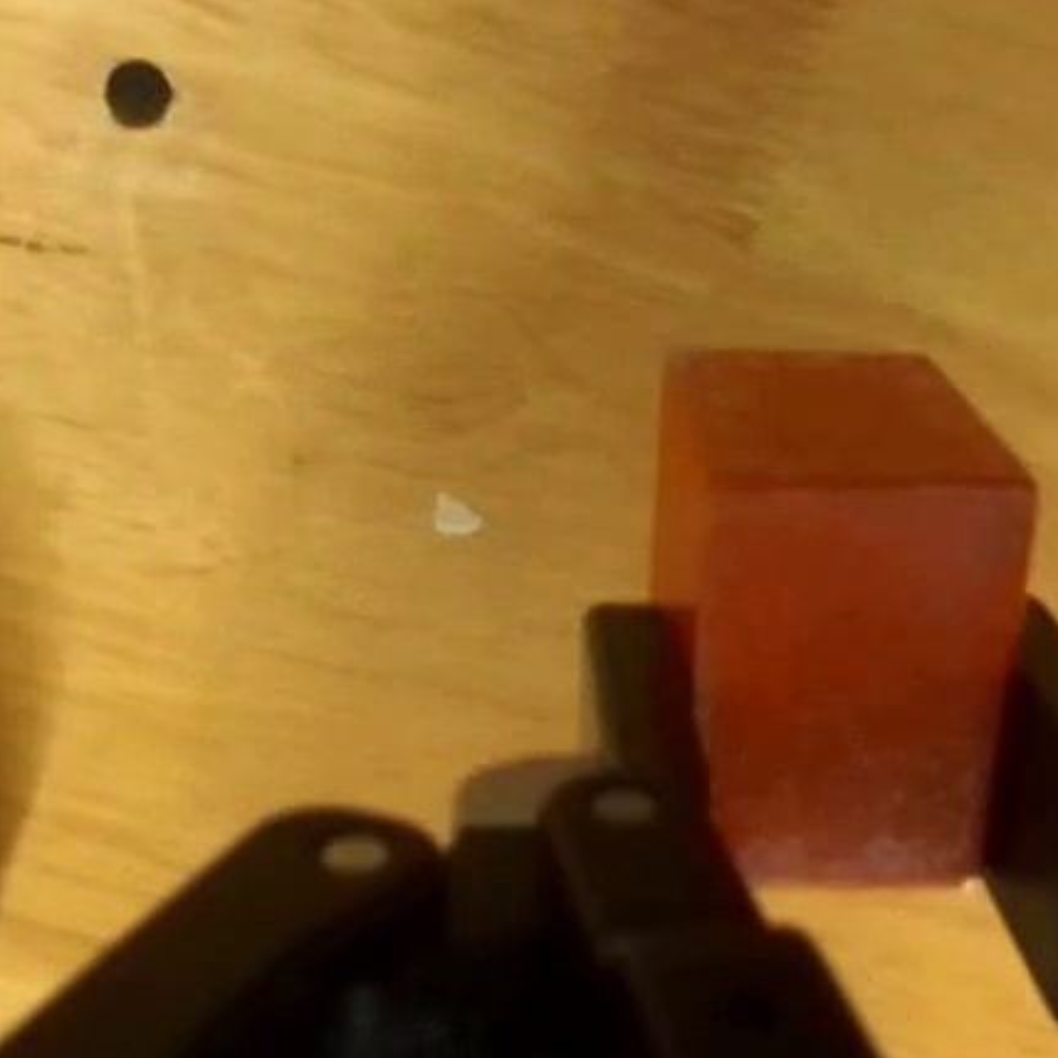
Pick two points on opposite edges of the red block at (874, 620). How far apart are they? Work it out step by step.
Actual size ≈ 2.8 cm
Edges: (688, 614), (1024, 626)
Size in the image = sqrt((1024 - 688)^2 + (626 - 614)^2) = 336 px
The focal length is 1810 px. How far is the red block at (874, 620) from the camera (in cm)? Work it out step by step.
Depth = focal length * actual size / size in the image = 1810 * 2.8 / 336 = 15.1 cm
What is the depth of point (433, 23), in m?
0.25
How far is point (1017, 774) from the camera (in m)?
0.15
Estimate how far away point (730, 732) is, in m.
0.15
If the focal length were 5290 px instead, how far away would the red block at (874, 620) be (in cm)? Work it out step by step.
Depth = focal length * actual size / size in the image = 5290 * 2.8 / 336 = 44.1 cm
